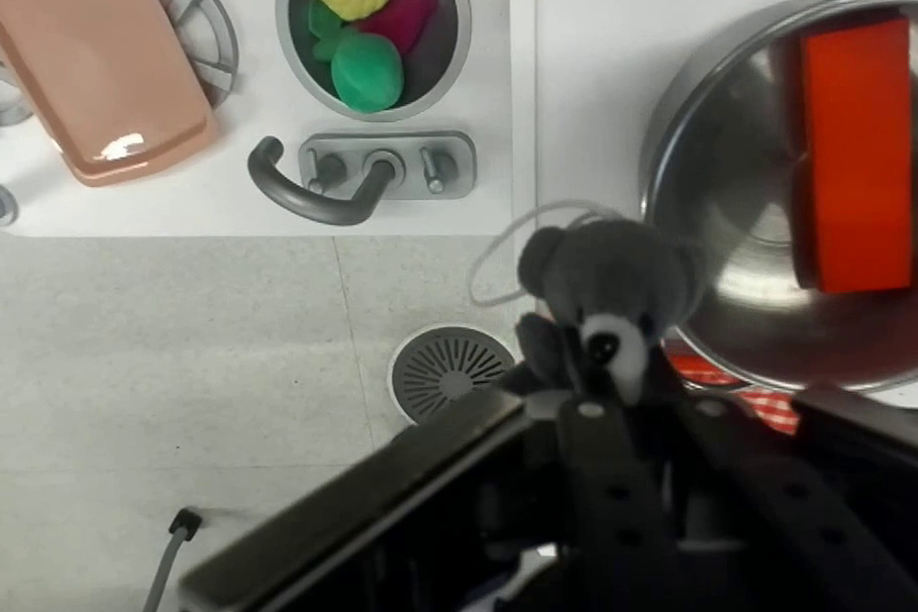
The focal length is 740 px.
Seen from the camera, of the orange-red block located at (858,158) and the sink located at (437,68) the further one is the sink.
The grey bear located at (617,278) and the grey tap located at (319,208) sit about thirty-nine centimetres from each other.
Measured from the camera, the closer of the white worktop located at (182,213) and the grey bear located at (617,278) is the grey bear.
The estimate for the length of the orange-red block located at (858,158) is nine centimetres.
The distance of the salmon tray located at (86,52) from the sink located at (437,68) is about thirty centimetres.
